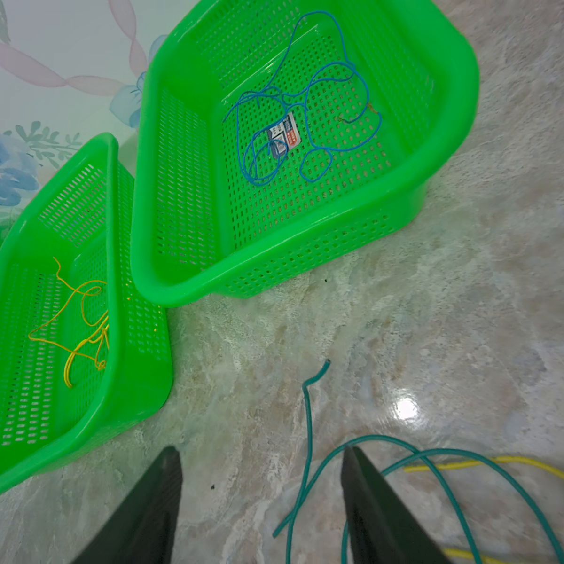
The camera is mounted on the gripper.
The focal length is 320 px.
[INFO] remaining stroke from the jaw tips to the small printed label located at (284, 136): 13.4 in
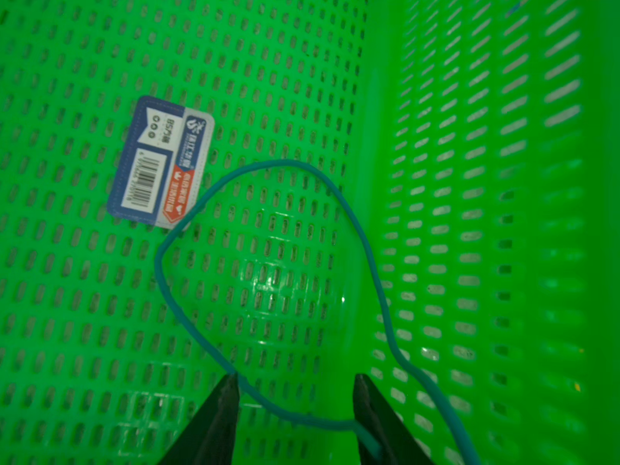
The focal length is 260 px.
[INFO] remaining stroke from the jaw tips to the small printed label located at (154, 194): 2.9 in
